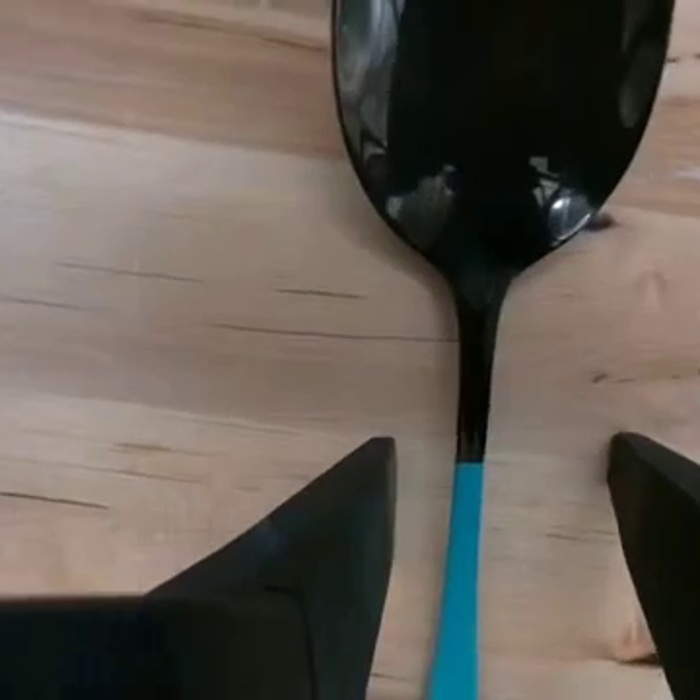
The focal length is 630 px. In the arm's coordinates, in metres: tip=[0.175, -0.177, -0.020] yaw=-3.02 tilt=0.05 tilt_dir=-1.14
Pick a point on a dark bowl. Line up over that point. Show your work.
Dark bowl: at (502, 117)
Going straight down, the gripper lands at: (505, 455)
Error right in the picture ~ -0.002 m
Error up in the picture ~ 0.055 m
Picture right, in the arm's axes = (cos(yaw), sin(yaw)) = (cos(-3.02), sin(-3.02)) = (-0.993, -0.121)
Picture up, in the arm's axes = (-sin(yaw), cos(yaw)) = (0.121, -0.993)
Move = error right * picture right + error up * picture up = -0.002 * (-0.993, -0.121) + 0.055 * (0.121, -0.993) = (0.009, -0.054) m
New position = tip + move = (0.175, -0.177) + (0.009, -0.054) = (0.184, -0.231) m
Length of the move = sqrt(0.009**2 + (-0.054)**2) = 0.055 m
Already lined up (within 0.02 m)? 0.055 >= 0.02, so no
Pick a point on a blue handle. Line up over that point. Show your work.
Blue handle: at (461, 564)
Going straight down, the gripper lands at: (505, 455)
Error right in the picture ~ -0.008 m
Error up in the picture ~ -0.020 m
Picture right, in the arm's axes = (cos(yaw), sin(yaw)) = (cos(-3.02), sin(-3.02)) = (-0.993, -0.121)
Picture up, in the arm's axes = (-sin(yaw), cos(yaw)) = (0.121, -0.993)
Move = error right * picture right + error up * picture up = -0.008 * (-0.993, -0.121) + (-0.020) * (0.121, -0.993) = (0.006, 0.021) m
New position = tip + move = (0.175, -0.177) + (0.006, 0.021) = (0.181, -0.156) m
Length of the move = sqrt(0.006**2 + 0.021**2) = 0.022 m
Already lined up (within 0.02 m)? 0.022 >= 0.02, so no
